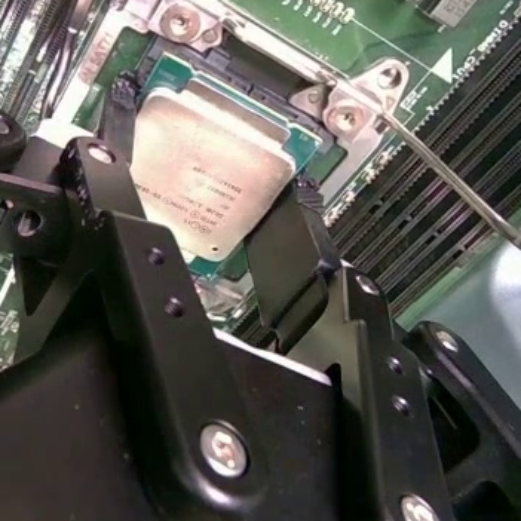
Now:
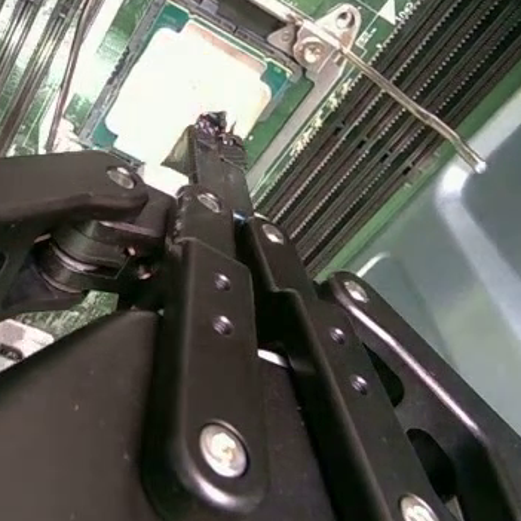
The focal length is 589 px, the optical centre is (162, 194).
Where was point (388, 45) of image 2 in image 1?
[441, 107]
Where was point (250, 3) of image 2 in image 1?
[269, 59]
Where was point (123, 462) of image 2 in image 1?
on the gripper
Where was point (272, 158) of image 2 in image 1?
hidden
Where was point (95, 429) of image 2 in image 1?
on the gripper
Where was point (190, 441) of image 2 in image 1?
on the gripper
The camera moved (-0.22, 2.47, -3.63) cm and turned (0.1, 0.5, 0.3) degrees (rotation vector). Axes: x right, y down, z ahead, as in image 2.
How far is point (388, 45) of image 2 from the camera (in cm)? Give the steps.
Match in image 1: (441, 107)
Lens distortion: small
Without the rotation = (441, 107) rotated by (-0.1, -0.5, -0.3) degrees = (434, 107)
Disparity in y = 107 − 45 = 62 px
Pixels from centre = 107 − 194 = -87 px
Depth = (focal length × move down − pixels from centre × move ahead) ÷ disparity = (589 × 2.47 − (-87) × (-3.63)) ÷ 62 = (1454.83 − 315.81) ÷ 62 = 1139.02 ÷ 62 = 18.4 cm
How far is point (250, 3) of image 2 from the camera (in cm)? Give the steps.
Match in image 1: (269, 59)
Lens distortion: small
Without the rotation = (269, 59) rotated by (-0.1, -0.5, -0.3) degrees = (263, 60)
Disparity in y = 60 − 3 = 57 px
Pixels from centre = 60 − 194 = -134 px
Depth = (focal length × move down − pixels from centre × move ahead) ÷ disparity = (589 × 2.47 − (-134) × (-3.63)) ÷ 57 = (1454.83 − 486.42) ÷ 57 = 968.41 ÷ 57 = 17.0 cm
